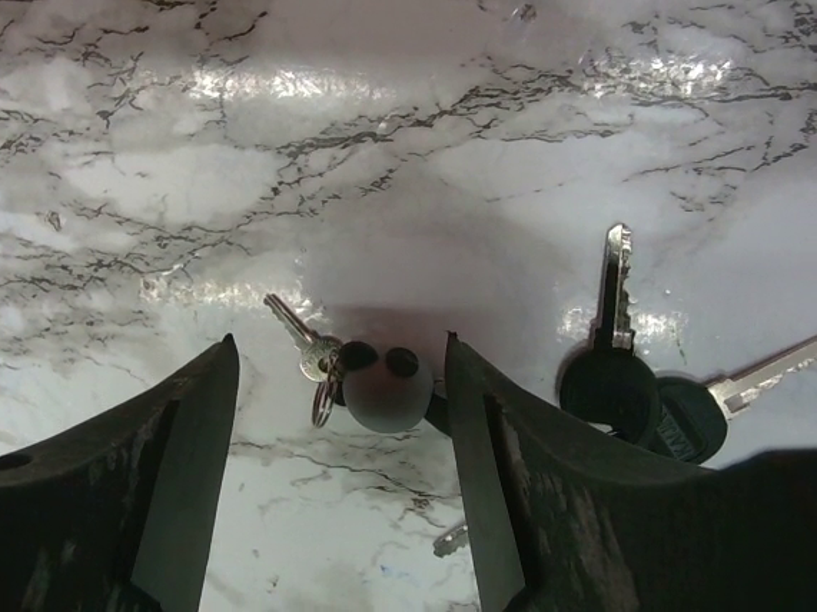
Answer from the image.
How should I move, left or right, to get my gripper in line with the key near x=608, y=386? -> Right.
